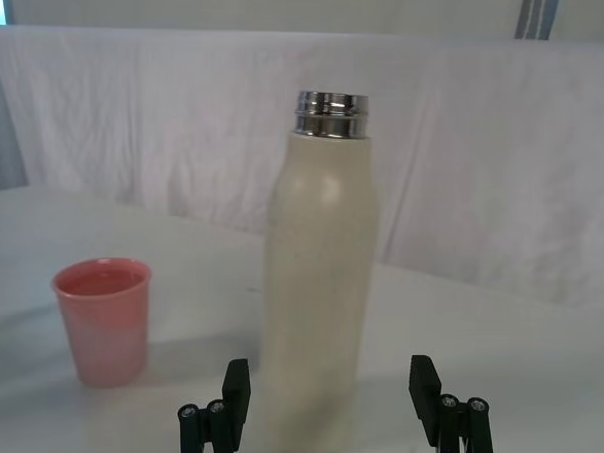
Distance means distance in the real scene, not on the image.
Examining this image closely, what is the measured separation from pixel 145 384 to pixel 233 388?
0.199m

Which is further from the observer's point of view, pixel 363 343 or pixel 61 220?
pixel 61 220

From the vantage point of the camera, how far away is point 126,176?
0.826m

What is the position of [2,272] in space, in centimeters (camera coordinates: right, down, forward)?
(-35.1, 5.4, 47.9)

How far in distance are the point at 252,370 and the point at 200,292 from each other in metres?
0.151

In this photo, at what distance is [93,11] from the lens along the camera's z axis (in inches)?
41.85

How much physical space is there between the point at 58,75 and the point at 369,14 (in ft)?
2.069

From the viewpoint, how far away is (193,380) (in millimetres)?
324

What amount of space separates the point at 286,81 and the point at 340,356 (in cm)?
49.9

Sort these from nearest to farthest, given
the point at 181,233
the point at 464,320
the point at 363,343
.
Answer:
1. the point at 363,343
2. the point at 464,320
3. the point at 181,233

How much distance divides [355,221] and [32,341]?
0.319 meters

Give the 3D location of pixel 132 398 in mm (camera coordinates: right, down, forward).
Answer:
(-127, 129, 300)

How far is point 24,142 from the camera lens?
92.6 centimetres

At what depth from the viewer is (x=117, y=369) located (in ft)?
1.005

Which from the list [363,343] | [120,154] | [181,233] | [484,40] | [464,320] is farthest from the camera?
[120,154]

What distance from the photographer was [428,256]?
1.984 feet

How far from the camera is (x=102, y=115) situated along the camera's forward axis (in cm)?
81.1

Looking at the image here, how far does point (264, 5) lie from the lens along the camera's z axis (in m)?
0.857

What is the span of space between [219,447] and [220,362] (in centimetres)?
21.8

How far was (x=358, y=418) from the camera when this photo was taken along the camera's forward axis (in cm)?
29.5

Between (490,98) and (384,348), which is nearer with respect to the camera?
(384,348)

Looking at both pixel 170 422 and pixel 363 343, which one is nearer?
pixel 170 422

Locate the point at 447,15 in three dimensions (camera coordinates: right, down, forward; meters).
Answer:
(0.261, -0.379, 0.729)
